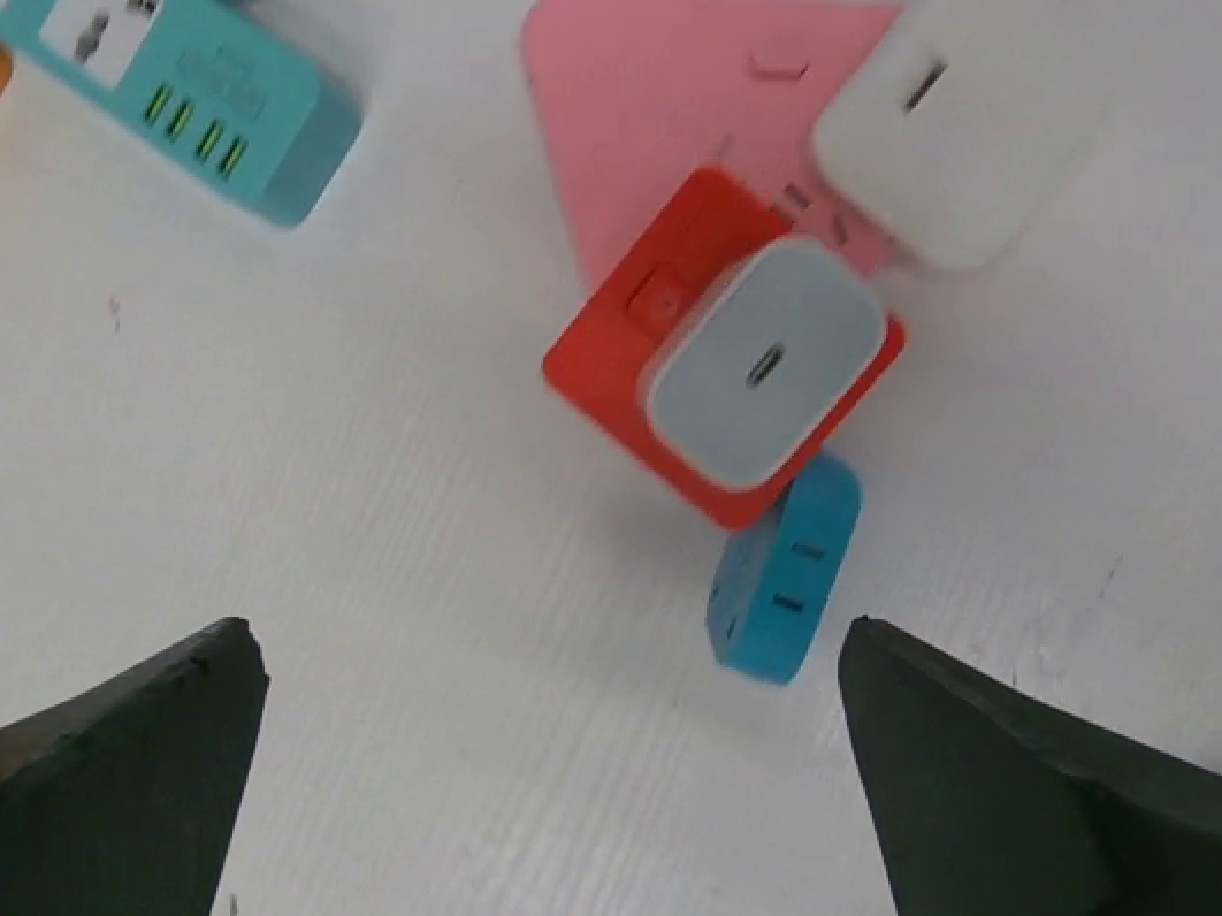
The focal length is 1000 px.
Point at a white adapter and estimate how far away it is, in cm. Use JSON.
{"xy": [958, 125], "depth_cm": 24.2}
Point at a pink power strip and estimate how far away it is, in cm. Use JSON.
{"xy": [686, 81], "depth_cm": 26.4}
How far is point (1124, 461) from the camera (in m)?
0.279
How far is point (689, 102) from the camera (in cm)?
26.4
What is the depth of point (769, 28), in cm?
26.0
